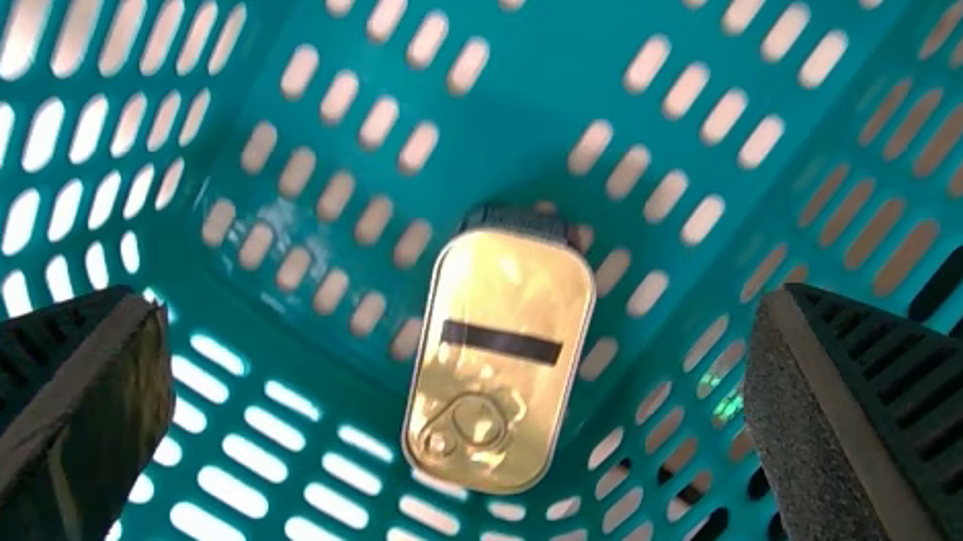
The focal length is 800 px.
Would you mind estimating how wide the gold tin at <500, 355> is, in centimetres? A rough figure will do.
About 6 cm
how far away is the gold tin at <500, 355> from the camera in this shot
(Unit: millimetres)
About 283 mm
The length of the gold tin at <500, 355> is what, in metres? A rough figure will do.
About 0.11 m
